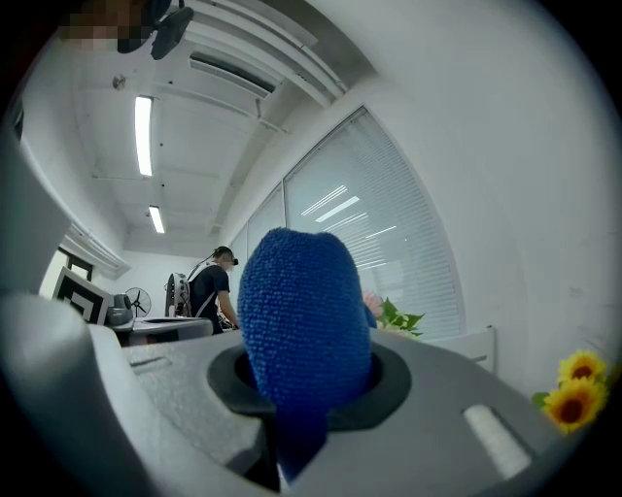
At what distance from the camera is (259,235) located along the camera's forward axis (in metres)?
1.856

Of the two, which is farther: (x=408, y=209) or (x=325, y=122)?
(x=325, y=122)

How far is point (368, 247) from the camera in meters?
0.762

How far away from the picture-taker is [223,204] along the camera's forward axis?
325.2 centimetres

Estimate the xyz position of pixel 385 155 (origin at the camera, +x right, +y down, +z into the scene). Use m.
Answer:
(0.435, -0.545, 0.735)

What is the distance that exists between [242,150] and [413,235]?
299.8 cm

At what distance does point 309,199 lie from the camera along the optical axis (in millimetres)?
1207

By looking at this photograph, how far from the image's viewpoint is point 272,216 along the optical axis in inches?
65.28

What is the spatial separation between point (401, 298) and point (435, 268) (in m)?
0.204

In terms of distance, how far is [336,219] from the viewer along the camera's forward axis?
37.51 inches

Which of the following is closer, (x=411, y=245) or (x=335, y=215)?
(x=411, y=245)

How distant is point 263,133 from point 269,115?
343mm

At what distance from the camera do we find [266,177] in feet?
6.331

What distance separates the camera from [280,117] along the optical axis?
1826 mm

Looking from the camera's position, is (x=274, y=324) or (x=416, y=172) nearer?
(x=274, y=324)

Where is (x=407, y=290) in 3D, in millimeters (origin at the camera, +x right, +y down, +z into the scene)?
(437, 198, 588)

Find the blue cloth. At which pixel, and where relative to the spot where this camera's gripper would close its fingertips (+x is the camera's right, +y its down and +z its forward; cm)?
(303, 330), offset (0.4, -2.1, -5.4)

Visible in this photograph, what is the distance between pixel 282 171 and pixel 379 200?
1.319m
